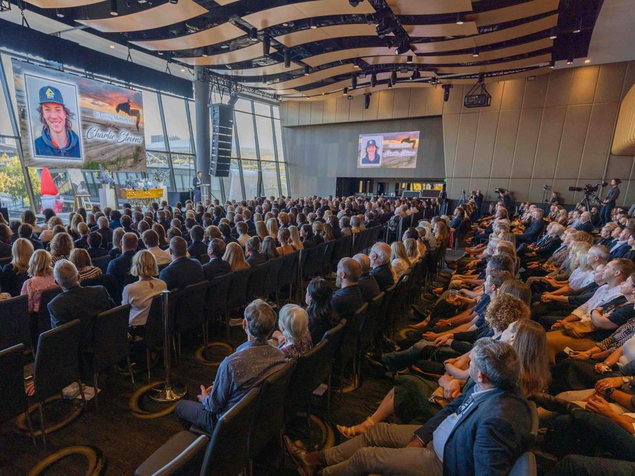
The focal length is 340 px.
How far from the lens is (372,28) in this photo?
28.5 ft

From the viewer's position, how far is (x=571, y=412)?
2.16m

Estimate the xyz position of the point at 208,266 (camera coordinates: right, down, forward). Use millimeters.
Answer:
(-1308, 332, 3865)

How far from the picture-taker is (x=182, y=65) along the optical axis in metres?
11.3

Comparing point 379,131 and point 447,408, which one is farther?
point 379,131

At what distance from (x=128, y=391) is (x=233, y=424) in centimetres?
201

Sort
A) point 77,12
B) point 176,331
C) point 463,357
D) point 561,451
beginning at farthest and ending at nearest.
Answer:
point 77,12 > point 176,331 > point 463,357 > point 561,451

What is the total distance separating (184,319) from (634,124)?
13621mm

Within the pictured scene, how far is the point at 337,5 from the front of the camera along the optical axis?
7511mm

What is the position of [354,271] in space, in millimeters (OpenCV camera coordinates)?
(320, 312, 3211)

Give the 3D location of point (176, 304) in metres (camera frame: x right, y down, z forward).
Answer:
(-1.39, 0.65, 3.17)

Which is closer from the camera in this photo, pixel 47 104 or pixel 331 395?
pixel 331 395

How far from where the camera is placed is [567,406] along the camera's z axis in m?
2.30

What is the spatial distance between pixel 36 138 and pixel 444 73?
13950mm

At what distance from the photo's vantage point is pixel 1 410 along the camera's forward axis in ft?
6.08

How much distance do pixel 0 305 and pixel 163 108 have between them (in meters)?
11.9

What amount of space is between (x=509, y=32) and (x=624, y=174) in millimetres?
9144

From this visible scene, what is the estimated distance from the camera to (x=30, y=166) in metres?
8.05

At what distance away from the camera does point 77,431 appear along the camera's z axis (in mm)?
2338

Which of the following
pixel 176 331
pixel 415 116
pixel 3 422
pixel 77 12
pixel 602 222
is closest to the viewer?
pixel 3 422

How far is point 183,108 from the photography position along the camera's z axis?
43.5 ft

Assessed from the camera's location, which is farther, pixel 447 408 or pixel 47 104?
pixel 47 104

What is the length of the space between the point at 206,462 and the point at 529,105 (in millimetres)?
18303
